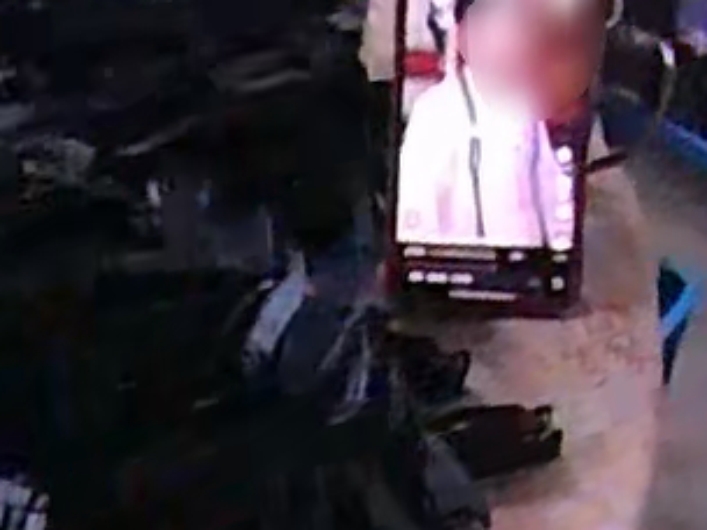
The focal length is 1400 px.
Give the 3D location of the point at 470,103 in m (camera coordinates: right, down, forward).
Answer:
(0.044, -0.061, 0.529)

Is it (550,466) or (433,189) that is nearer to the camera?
(550,466)

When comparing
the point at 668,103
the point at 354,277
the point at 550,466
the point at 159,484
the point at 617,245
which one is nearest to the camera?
the point at 159,484

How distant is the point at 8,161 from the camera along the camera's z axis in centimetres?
45.4

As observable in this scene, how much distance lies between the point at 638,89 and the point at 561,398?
4.323ft

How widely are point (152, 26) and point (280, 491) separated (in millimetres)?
230

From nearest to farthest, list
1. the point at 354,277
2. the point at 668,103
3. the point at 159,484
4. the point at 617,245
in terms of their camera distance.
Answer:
the point at 159,484 → the point at 354,277 → the point at 617,245 → the point at 668,103

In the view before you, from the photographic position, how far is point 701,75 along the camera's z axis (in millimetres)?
1680

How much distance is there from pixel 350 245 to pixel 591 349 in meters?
0.098

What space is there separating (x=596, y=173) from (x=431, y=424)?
194 mm

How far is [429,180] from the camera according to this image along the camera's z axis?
1.738 ft

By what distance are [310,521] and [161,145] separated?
0.161 meters

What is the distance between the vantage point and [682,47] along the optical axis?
5.469 feet

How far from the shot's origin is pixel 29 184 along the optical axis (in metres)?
0.452

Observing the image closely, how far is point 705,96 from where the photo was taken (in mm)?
1686

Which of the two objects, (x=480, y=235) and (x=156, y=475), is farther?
(x=480, y=235)

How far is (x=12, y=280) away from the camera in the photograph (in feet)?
1.383

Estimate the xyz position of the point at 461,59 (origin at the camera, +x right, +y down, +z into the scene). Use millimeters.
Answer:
(41, -78, 528)

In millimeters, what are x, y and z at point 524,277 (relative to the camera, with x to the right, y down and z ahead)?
(65, 5, 530)

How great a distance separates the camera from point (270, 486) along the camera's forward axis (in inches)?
15.93

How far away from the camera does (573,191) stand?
0.526m

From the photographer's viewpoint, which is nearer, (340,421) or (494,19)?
(340,421)

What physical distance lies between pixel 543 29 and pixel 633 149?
1276 mm
